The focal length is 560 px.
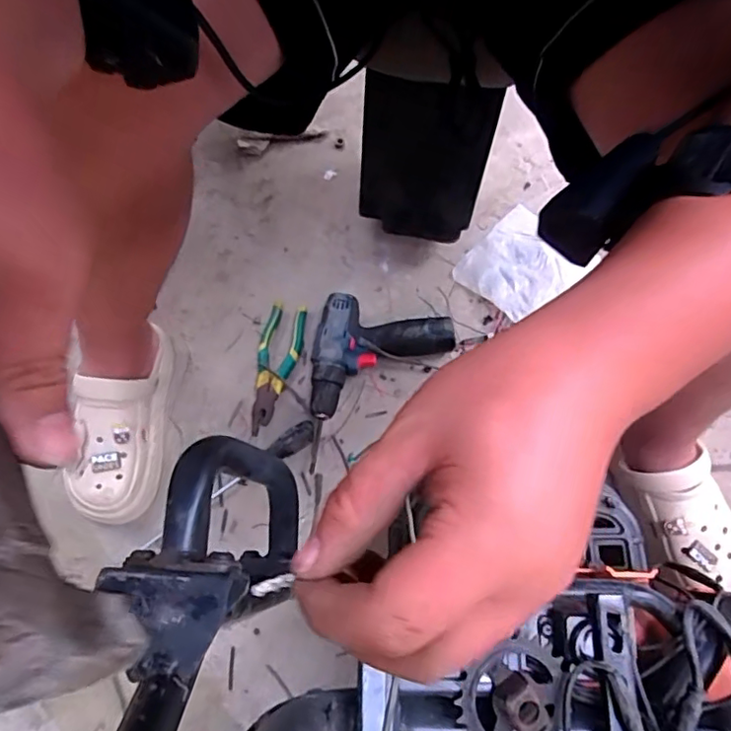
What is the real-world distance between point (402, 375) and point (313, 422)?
0.153 m

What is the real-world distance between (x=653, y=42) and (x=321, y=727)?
1.662 ft

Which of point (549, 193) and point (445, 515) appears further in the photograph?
point (549, 193)

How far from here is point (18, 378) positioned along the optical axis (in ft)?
0.503

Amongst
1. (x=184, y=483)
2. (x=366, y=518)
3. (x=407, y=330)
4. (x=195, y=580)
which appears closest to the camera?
(x=366, y=518)

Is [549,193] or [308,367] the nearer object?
[308,367]

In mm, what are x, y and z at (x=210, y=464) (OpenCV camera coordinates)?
(-68, 43, 245)

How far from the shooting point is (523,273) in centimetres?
86.6

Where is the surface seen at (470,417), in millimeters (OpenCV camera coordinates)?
(33, 17, 178)

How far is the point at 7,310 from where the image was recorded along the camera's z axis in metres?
0.146

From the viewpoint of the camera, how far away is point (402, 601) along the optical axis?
0.157 meters

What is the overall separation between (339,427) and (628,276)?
1.968 feet

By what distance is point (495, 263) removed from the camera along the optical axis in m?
0.871

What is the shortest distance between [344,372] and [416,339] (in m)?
0.110

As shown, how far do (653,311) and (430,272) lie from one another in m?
0.681

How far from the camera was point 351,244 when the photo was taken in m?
0.895

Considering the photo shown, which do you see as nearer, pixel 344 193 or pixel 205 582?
pixel 205 582

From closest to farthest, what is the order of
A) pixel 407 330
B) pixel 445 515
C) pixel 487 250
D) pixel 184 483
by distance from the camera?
pixel 445 515 < pixel 184 483 < pixel 407 330 < pixel 487 250

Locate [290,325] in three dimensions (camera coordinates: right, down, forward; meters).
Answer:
(-0.112, -0.061, 0.829)

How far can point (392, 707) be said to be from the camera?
399 millimetres

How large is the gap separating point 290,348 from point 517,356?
63.0 cm

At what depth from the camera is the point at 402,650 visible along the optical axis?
0.162 m

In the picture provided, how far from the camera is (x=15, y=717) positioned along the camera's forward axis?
650 mm
